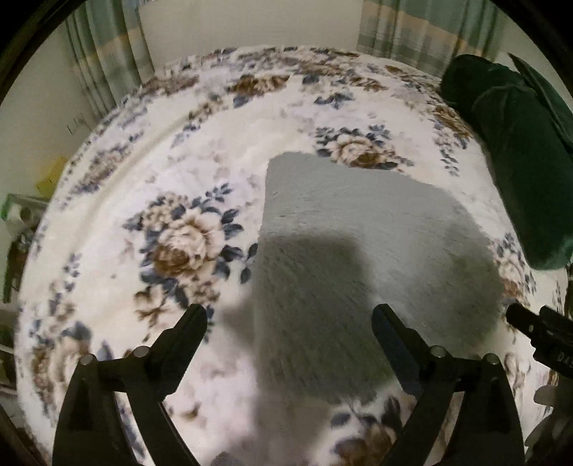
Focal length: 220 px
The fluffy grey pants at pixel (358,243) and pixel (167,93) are 77.1 cm apart.
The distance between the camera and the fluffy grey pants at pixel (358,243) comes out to 30.1 cm.
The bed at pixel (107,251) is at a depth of 27.8 cm.
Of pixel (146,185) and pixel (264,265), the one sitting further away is pixel (146,185).
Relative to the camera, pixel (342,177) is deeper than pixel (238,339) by 12.4 cm.
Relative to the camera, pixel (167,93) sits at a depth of 54.7 cm.
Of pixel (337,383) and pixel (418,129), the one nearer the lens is pixel (337,383).
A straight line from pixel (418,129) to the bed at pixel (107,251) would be 74.2 cm long.
